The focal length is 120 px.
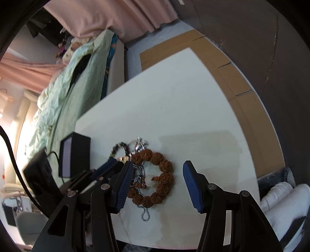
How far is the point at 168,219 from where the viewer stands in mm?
143

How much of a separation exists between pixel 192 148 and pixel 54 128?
0.823 metres

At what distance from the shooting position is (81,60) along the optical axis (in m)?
0.567

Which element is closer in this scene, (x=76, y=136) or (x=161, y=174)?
(x=161, y=174)

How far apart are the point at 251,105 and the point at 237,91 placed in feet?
0.386

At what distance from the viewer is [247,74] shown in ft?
1.590

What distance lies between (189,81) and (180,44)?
3.277 ft

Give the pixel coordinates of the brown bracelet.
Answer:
[164, 166]

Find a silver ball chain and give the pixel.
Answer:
(145, 214)

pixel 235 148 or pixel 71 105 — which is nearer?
pixel 235 148

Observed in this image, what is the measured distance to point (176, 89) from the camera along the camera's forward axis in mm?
197

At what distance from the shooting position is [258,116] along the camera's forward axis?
0.442m

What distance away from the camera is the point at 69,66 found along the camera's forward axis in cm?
56.6

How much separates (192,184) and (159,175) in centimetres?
9.2

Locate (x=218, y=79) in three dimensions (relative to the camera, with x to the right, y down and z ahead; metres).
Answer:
(0.378, -0.329, 0.605)

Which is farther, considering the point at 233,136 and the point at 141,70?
the point at 141,70

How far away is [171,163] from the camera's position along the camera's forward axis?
0.161 meters

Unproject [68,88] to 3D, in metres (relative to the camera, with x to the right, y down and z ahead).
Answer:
(-0.577, -0.297, 0.582)

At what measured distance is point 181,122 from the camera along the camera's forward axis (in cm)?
17.7
